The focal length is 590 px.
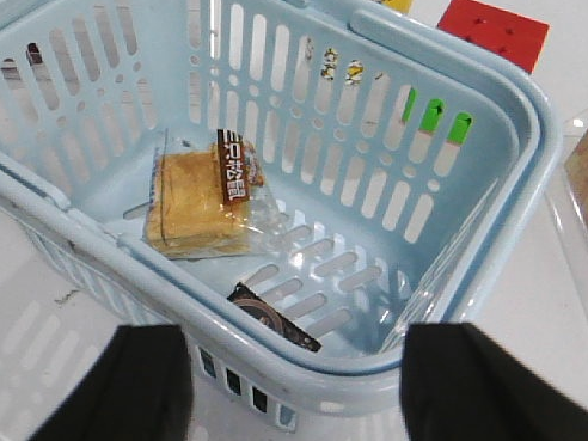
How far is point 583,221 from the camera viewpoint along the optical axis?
51.0 centimetres

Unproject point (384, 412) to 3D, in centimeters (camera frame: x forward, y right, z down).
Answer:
(40.6, 6.1, 13.1)

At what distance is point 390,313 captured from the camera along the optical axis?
0.440m

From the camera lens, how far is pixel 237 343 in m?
0.226

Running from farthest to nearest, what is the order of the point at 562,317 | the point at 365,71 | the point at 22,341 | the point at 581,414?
1. the point at 562,317
2. the point at 22,341
3. the point at 365,71
4. the point at 581,414

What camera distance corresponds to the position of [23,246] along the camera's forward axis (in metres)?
0.455

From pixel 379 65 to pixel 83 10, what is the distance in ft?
0.639

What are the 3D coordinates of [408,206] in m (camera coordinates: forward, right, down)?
(0.427, 0.082, -0.010)

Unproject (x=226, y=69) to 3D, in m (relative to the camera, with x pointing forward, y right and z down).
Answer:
(0.444, -0.051, -0.114)

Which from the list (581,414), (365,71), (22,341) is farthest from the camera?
(22,341)

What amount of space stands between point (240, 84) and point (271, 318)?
17.8cm

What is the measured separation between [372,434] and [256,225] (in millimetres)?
163

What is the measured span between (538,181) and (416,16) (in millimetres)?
437

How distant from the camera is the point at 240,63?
0.446 metres

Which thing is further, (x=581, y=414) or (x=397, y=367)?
(x=397, y=367)

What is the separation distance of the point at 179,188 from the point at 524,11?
0.491 metres

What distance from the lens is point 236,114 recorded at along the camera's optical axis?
476 millimetres

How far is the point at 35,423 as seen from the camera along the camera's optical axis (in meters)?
0.383

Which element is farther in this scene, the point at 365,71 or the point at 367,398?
the point at 365,71

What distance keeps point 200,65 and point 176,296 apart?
0.269 m

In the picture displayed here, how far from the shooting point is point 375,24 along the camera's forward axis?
0.354m

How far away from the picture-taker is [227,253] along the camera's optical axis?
451mm

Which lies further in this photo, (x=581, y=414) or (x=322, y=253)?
(x=322, y=253)
